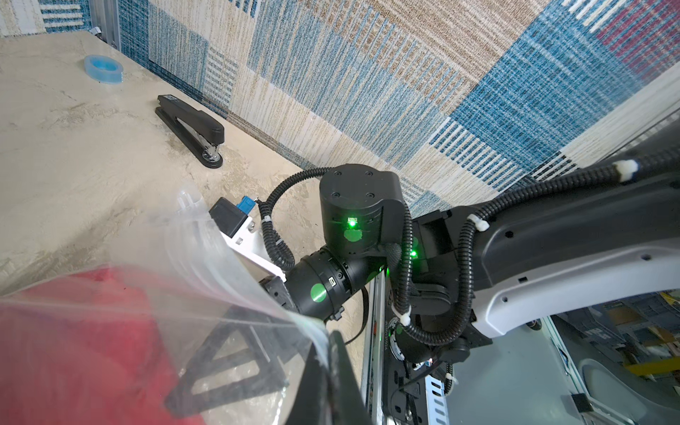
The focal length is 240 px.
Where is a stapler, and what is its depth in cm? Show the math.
Pixel: (175, 112)
Opposite edges: (166, 94), (217, 150)
Size in the image = √((217 - 166)² + (150 - 94)²) = 76 px
True size ≈ 14.1 cm
Depth = focal length · true size / size in the image = 240 · 14.1 / 76 = 44.5 cm
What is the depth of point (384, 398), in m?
0.324
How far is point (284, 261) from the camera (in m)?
0.223
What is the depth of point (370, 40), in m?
0.424
